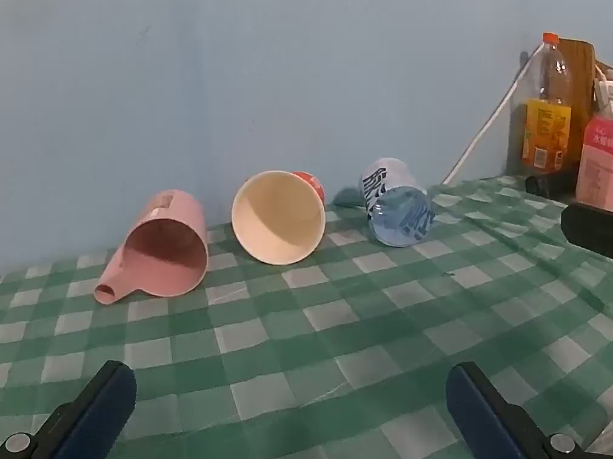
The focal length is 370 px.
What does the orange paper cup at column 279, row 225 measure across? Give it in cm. It's about 9.2 centimetres across.
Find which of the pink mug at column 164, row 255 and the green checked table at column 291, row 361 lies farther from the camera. It's the pink mug.
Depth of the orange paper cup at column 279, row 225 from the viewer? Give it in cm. About 38.8 centimetres from the camera.
